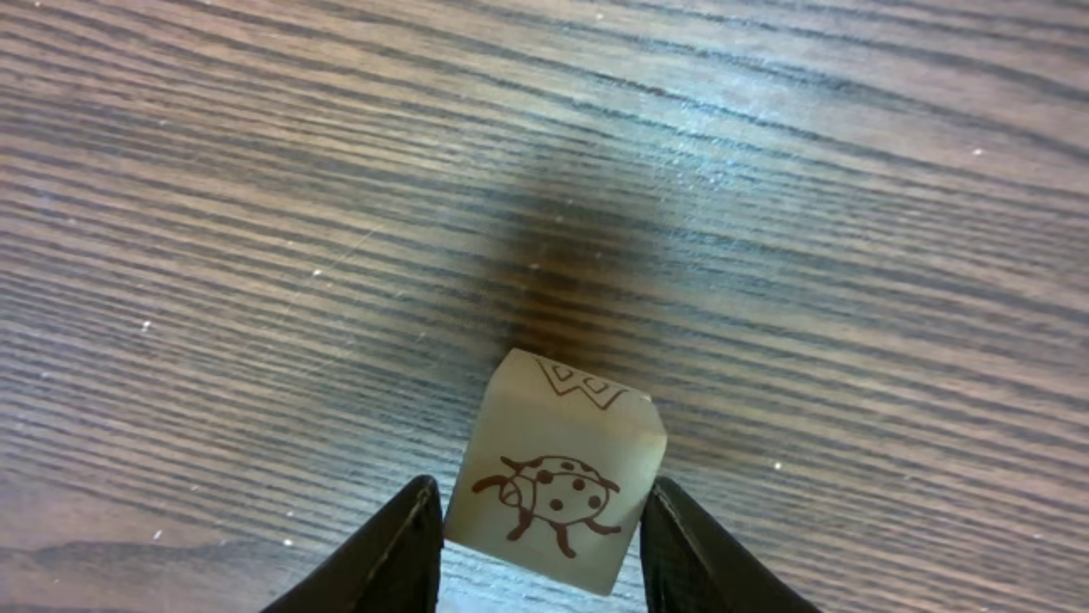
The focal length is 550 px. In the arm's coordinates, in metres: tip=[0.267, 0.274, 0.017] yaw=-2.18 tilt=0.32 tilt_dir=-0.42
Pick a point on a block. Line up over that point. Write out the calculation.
Block: at (565, 452)
Going straight down, the gripper lands at: (538, 507)
Error right in the image ≈ 0.005 m
Error up in the image ≈ 0.012 m
Image right, in the arm's axes = (cos(yaw), sin(yaw)) = (cos(-2.18), sin(-2.18)) = (-0.572, -0.820)
Image up, in the arm's axes = (-sin(yaw), cos(yaw)) = (0.820, -0.572)
Move = error right × image right + error up × image up = 0.005 × (-0.572, -0.820) + 0.012 × (0.820, -0.572) = (0.007, -0.011) m
New position = tip + move = (0.267, 0.274) + (0.007, -0.011) = (0.274, 0.263) m
Length of the move = √(0.007² + (-0.011)²) = 0.013 m
Lined up already (within 0.02 m)? 0.013 < 0.02, so yes
